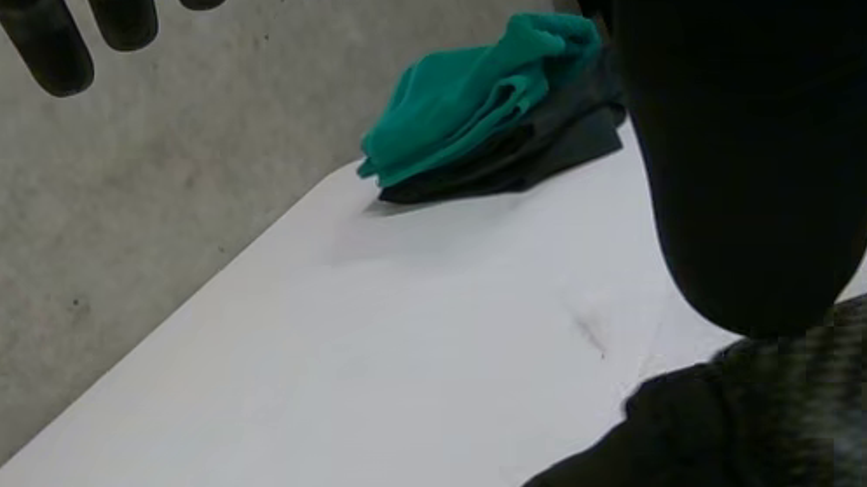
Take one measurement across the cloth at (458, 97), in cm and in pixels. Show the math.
True size: about 23.2 cm
Edge pixels: (367, 156), (582, 18)
Size in the image = sqrt((582 - 367)^2 + (156 - 18)^2) = 255 px
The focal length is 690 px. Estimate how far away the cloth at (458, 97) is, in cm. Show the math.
Distance = focal length * true size / size in the image = 690 * 23.2 / 255 = 62.8 cm
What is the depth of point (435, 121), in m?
0.611
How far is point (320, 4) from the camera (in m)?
1.018
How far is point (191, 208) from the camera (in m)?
0.816
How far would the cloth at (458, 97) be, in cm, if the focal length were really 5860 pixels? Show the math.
Distance = focal length * true size / size in the image = 5860 * 23.2 / 255 = 533.1 cm
